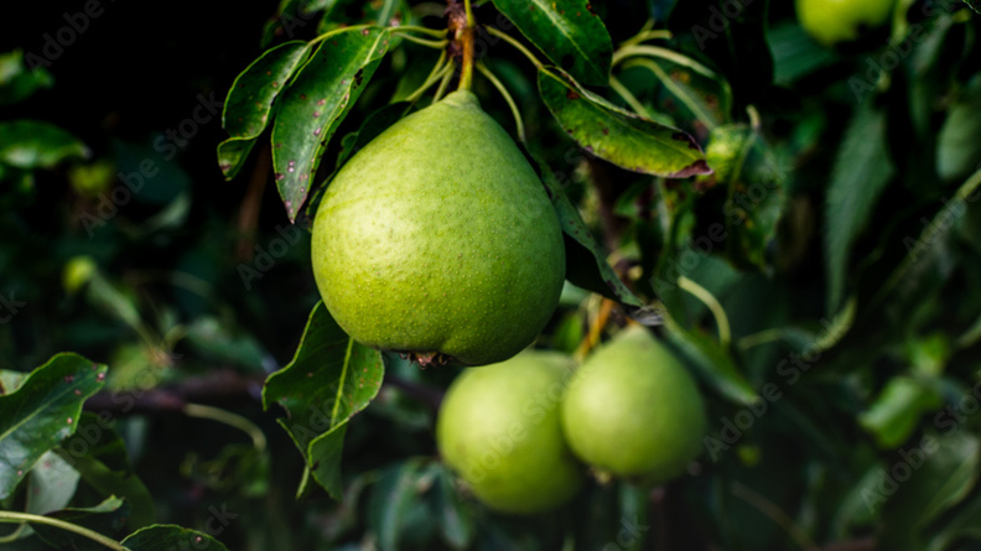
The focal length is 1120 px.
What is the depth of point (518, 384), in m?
0.462
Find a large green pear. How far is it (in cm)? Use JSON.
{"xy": [439, 239], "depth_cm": 28.5}
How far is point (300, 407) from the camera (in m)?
0.319
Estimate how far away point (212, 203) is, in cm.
68.0
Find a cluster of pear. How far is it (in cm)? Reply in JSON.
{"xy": [570, 422], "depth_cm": 45.6}
